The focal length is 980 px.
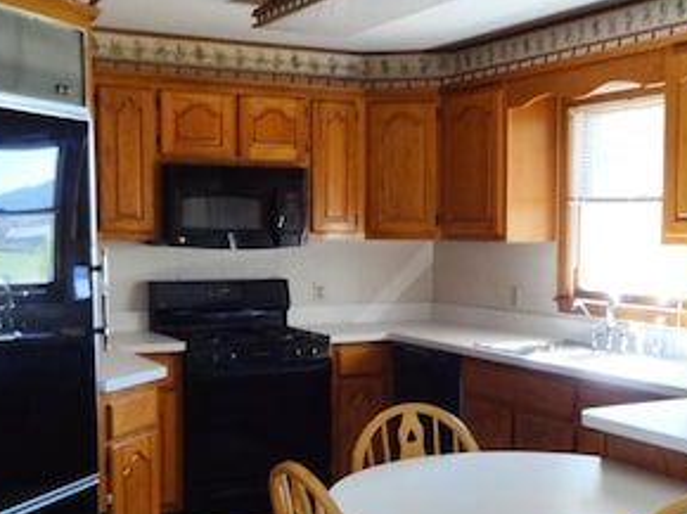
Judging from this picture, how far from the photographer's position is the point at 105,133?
4797mm

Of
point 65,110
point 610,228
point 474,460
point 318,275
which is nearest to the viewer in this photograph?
point 474,460

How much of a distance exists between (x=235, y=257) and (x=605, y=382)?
96.0 inches

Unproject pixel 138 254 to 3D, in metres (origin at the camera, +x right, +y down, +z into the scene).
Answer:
(-1.05, 0.00, 5.19)

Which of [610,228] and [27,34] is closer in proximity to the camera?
[27,34]

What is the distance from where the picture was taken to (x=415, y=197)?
5.25m

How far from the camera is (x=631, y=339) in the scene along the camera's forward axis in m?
4.16

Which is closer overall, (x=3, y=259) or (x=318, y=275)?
(x=3, y=259)

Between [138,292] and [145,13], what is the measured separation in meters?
1.47

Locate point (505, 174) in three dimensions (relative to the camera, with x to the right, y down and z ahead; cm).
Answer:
(78, -39, 471)

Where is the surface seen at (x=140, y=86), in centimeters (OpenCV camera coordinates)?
(-96, -81, 486)

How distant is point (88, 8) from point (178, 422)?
6.61 ft

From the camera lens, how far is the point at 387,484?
249 cm

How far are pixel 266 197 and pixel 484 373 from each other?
150 centimetres

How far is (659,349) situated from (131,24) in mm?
2819

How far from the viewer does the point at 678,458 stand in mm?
2543

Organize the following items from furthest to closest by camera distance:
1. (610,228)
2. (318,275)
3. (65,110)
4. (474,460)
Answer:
(318,275), (610,228), (65,110), (474,460)

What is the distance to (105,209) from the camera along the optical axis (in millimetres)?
4798

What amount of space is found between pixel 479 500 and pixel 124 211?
9.76 feet

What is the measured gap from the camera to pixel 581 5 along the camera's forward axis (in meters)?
4.16

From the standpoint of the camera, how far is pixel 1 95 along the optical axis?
2.95m

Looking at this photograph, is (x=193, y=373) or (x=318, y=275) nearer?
(x=193, y=373)

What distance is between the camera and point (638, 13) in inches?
157
